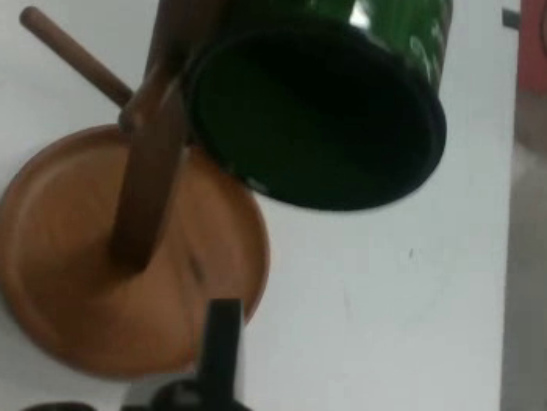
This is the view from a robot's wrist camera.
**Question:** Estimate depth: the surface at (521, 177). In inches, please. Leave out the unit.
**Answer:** 52.2

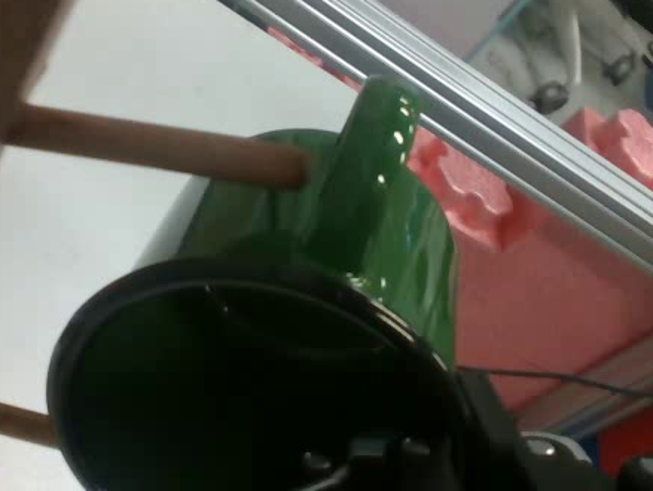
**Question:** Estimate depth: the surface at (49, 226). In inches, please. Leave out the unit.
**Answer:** 20.2

